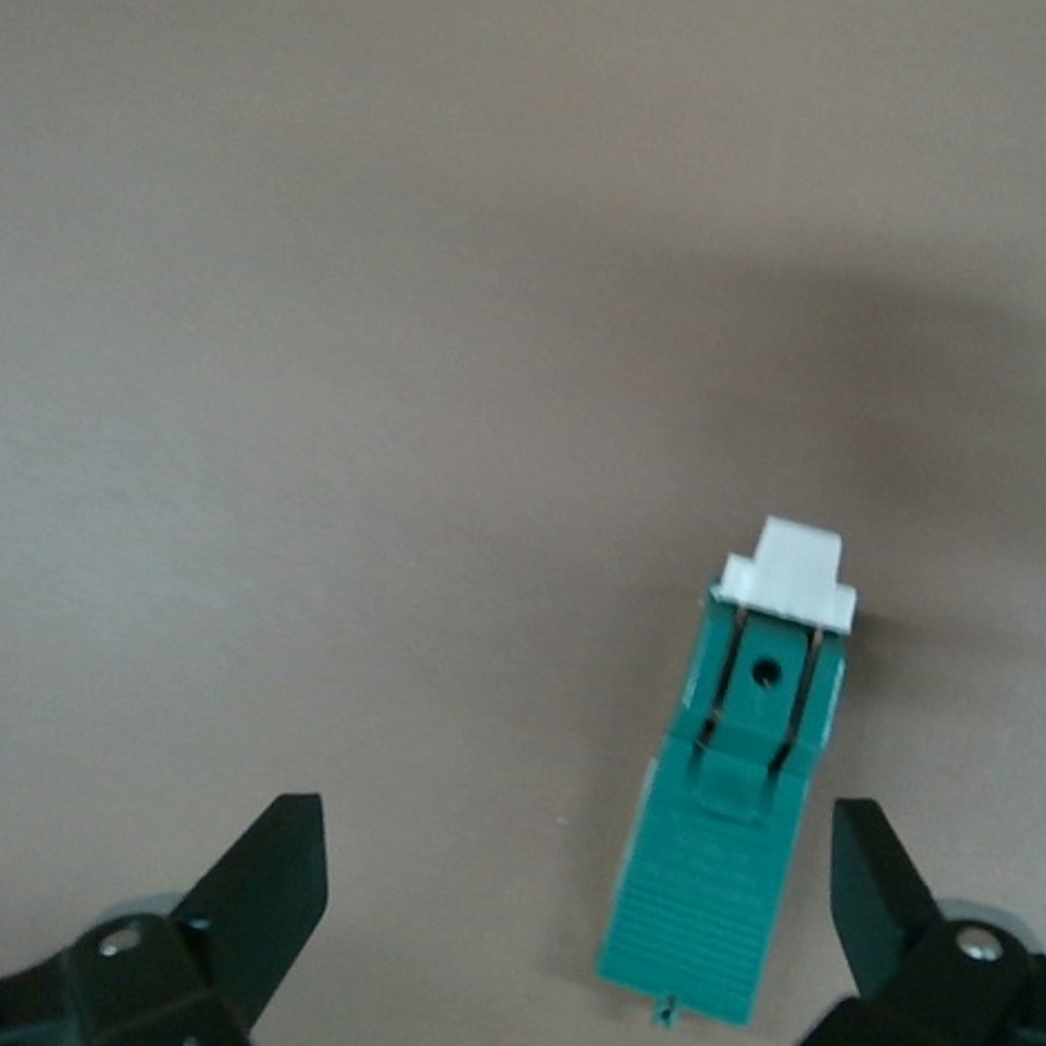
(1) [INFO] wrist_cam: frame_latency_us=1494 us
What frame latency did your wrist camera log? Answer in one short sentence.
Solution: The logged frame latency was 1494 us.
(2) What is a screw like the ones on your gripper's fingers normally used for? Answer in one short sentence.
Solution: It is used to fasten parts together.
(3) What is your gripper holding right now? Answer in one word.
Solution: Nothing
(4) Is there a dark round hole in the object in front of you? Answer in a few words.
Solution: Yes, there is one.
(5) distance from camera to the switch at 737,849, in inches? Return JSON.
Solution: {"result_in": 9.4}
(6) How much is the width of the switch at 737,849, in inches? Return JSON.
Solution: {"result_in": 1.7}
